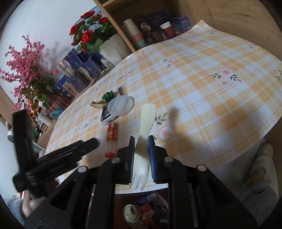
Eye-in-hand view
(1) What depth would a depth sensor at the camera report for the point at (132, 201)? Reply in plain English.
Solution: Close to 34.0 cm.
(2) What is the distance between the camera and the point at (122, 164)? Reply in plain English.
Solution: Roughly 7.8 cm from the viewpoint.
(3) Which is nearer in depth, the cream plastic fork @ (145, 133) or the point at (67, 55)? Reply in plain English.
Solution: I'd say the cream plastic fork @ (145, 133).
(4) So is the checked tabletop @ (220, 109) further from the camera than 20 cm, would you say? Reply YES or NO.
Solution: NO
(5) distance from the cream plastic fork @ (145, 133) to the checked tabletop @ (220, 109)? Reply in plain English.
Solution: The distance is about 12.8 cm.
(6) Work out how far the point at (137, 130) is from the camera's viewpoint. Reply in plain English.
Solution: About 20.8 cm from the camera.
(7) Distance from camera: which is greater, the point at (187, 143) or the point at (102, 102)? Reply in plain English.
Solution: The point at (102, 102) is deeper.
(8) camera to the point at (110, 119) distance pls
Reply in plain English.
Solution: 26.1 cm, roughly.
